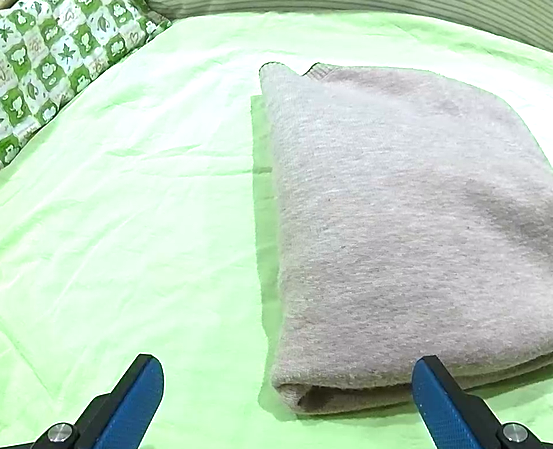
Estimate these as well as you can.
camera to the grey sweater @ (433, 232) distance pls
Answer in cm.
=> 17.2
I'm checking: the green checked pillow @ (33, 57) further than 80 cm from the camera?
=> No.
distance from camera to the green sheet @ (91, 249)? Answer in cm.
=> 25.6
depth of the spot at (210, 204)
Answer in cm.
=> 27.4
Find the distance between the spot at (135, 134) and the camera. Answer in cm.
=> 34.8
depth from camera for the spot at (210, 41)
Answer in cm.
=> 44.0
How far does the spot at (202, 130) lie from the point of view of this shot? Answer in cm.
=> 33.9
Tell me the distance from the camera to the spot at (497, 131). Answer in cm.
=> 23.1
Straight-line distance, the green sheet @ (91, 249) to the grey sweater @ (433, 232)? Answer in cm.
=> 24.3
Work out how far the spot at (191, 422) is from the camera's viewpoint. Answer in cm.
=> 17.0
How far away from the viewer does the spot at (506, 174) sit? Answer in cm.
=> 18.9
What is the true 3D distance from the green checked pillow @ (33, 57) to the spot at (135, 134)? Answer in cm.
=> 23.5
